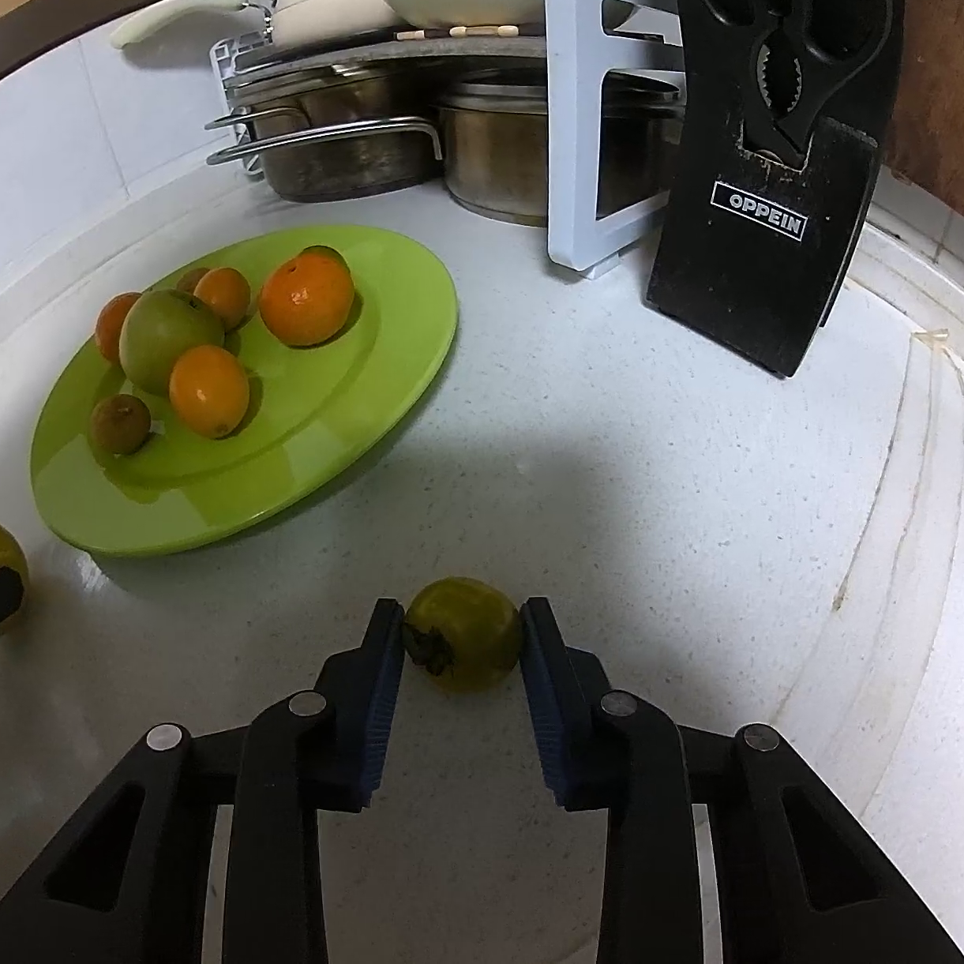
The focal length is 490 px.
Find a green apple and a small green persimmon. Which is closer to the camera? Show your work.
Green apple: pixel (166, 331), depth ≈ 16.6 cm
Small green persimmon: pixel (465, 633), depth ≈ 10.2 cm
Depths: 10.2 < 16.6
Closer: small green persimmon
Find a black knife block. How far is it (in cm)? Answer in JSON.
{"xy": [769, 199], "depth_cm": 13.9}
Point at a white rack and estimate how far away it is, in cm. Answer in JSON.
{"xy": [580, 135], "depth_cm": 15.9}
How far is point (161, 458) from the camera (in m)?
0.174
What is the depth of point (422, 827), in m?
0.100
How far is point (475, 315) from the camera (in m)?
0.219
